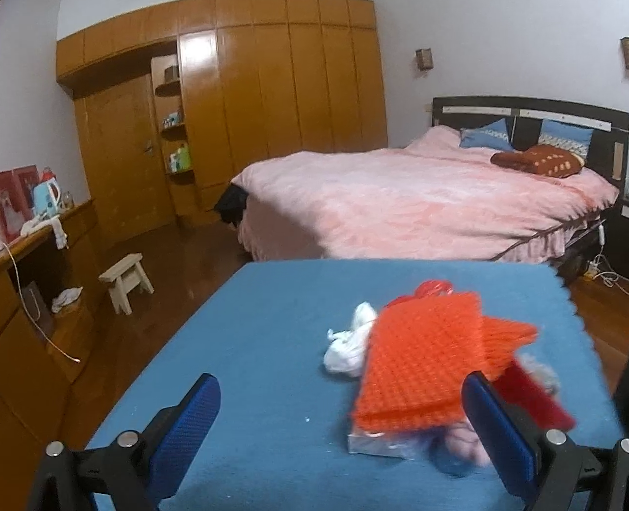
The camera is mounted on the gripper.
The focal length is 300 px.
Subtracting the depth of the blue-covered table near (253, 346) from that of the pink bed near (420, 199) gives 0.39 metres.
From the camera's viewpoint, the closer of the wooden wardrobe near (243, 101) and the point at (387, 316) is the point at (387, 316).
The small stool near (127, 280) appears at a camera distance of 1.56 metres.
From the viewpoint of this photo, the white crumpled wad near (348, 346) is 0.28 metres away.
